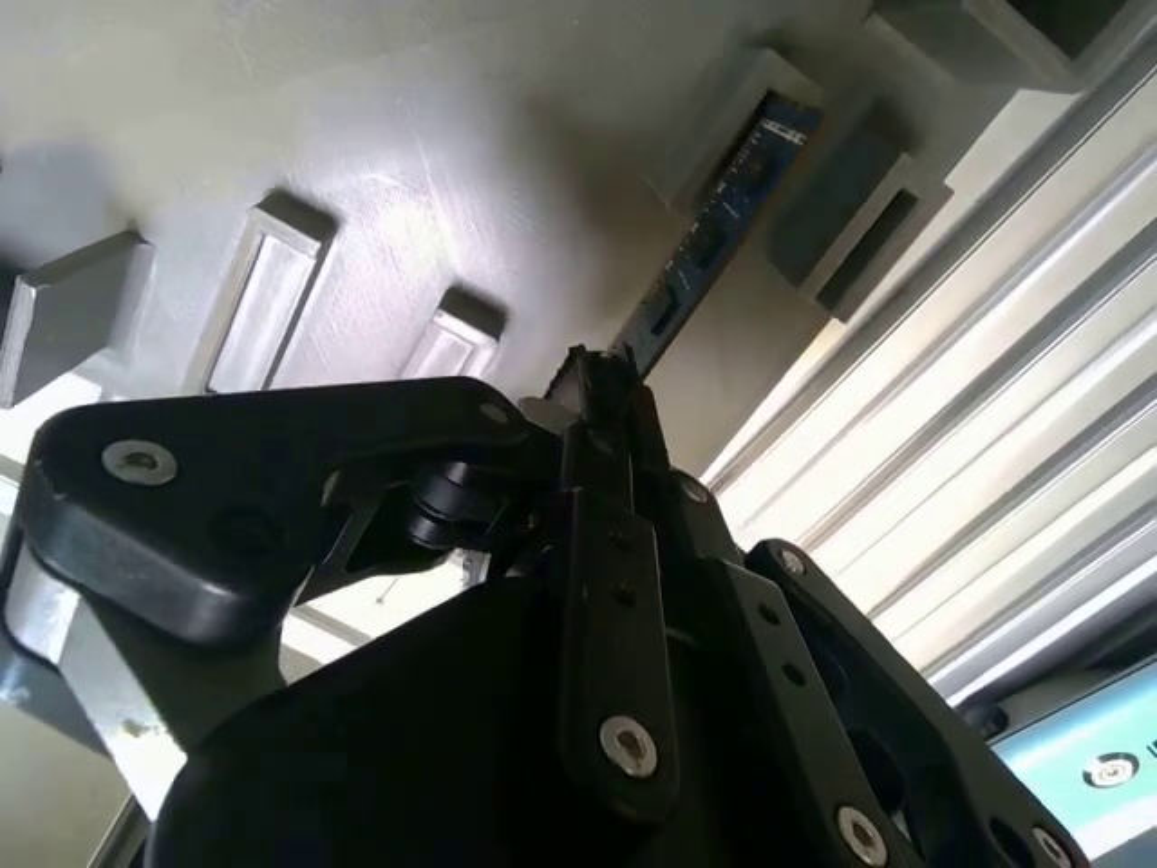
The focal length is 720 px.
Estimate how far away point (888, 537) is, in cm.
23.1
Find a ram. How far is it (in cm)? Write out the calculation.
Pixel: (714, 235)
Opposite edges: (632, 355), (796, 102)
Apparent size = √((796 - 632)² + (355 - 102)²) = 302 px
Actual size ≈ 5.8 cm
Depth = focal length × actual size / apparent size = 720 × 5.8 / 302 = 13.8 cm
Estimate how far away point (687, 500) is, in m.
0.122
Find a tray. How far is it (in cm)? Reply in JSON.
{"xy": [451, 165], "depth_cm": 16.7}
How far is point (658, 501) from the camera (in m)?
0.121
